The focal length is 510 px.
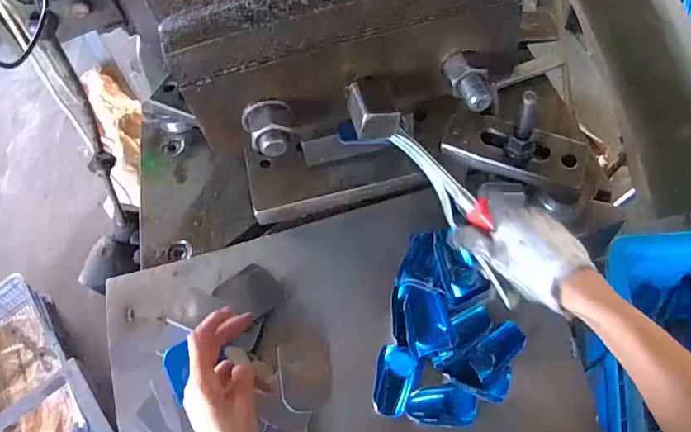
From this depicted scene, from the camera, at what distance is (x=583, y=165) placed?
50.7 centimetres

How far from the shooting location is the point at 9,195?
5.636 feet

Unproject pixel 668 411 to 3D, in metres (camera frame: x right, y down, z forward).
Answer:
(0.246, 0.145, 0.304)

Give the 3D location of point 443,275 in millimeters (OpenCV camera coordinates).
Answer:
(93, 55, 473)

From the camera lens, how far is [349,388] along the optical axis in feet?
1.531

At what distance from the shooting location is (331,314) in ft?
1.670

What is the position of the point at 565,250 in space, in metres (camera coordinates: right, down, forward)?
(0.165, 0.026, 0.355)

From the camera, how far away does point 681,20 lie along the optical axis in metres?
1.279

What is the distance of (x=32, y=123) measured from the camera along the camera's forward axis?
195.3cm

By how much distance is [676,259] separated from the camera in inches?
20.33

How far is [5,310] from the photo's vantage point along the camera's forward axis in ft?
4.532

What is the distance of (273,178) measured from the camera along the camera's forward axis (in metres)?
0.559
